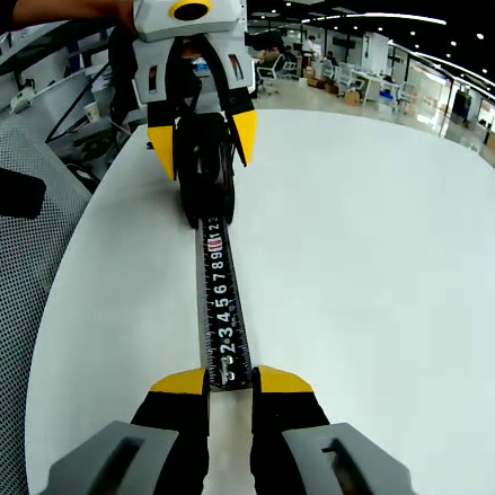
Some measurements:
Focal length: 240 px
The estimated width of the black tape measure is 0.025 metres.
